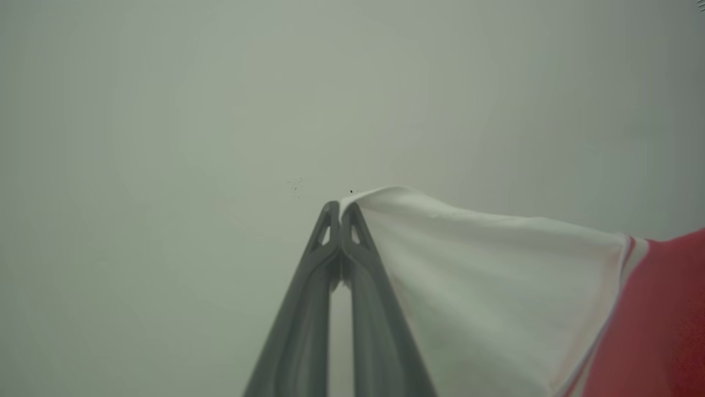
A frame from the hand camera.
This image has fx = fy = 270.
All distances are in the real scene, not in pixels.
The distance of the spot at pixel (492, 91) from the spot at pixel (109, 139) is about 61.3 cm.
The distance of the spot at pixel (473, 84) from the spot at pixel (445, 65) is about 5.7 cm.
The distance of the spot at pixel (294, 27) from the spot at pixel (368, 61) is about 13.1 cm.
